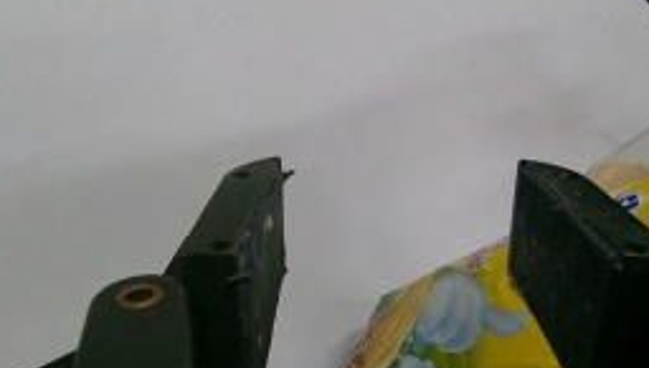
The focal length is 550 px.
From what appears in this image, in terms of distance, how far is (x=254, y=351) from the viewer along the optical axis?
0.08 meters

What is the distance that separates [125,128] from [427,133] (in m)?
0.17

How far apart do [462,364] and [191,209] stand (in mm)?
130

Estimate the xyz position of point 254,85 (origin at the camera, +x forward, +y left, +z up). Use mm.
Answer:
(284, 35, 50)

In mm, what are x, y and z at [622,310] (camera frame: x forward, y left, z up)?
(73, -41, -17)

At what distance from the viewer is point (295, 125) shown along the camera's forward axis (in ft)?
0.92

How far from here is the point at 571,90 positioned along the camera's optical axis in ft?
1.34

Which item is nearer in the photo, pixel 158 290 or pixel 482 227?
pixel 158 290

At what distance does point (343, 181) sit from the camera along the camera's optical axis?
276 millimetres

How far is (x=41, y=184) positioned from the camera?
0.702 ft

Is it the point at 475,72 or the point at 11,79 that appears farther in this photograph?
the point at 475,72

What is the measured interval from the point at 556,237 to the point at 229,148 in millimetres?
191

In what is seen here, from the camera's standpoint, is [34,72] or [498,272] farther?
[34,72]

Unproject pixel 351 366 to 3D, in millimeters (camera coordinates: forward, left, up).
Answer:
(195, -10, -65)

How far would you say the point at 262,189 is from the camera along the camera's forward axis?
96 mm

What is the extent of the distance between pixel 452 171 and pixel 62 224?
0.662 ft

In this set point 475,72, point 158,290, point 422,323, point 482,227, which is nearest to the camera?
point 158,290

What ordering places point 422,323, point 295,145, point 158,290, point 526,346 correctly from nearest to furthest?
point 158,290 → point 526,346 → point 422,323 → point 295,145

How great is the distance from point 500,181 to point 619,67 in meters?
0.22

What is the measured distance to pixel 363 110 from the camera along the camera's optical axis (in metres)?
0.31

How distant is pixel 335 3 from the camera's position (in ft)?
1.13

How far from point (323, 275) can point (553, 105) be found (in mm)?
242

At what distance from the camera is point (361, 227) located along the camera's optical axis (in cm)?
26.6
